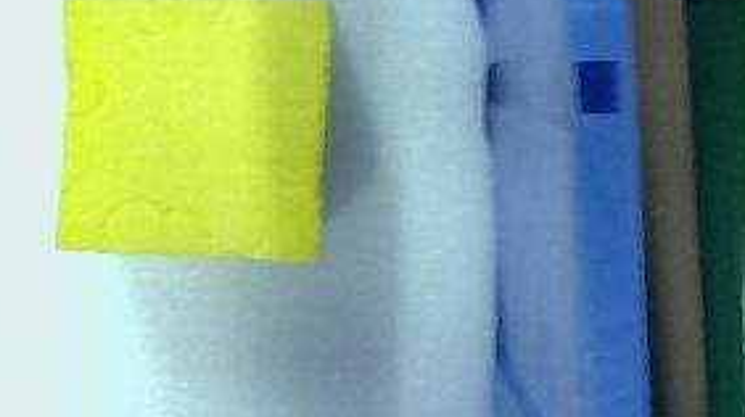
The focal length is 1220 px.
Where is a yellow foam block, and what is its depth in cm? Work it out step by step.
Pixel: (196, 93)
Edge pixels: (67, 118), (323, 130)
Apparent size = √((323 - 67)² + (130 - 118)²) = 256 px
Physical size ≈ 5.7 cm
Distance from the camera = focal length × physical size / apparent size = 1220 × 5.7 / 256 = 27.2 cm
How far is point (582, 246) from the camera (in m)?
0.23
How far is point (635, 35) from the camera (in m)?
0.36
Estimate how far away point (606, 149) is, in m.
0.23
